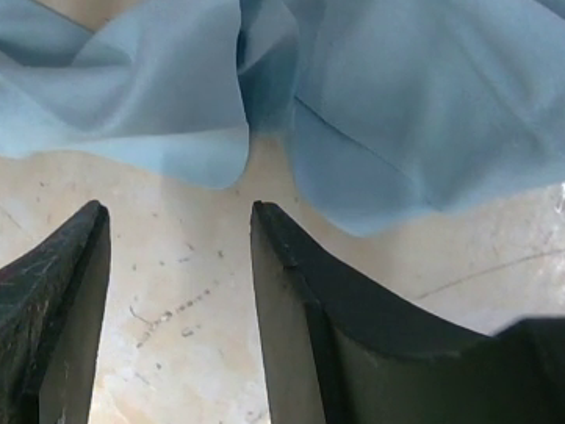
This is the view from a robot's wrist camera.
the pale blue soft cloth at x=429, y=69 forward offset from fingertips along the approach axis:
0.018 m
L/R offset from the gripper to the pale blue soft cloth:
Right 0.056 m
